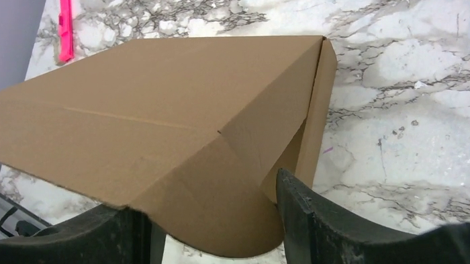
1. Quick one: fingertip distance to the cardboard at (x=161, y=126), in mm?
Approx. 39 mm.
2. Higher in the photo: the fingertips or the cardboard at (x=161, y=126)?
The cardboard at (x=161, y=126).
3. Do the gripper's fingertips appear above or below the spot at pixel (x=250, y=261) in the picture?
Above.
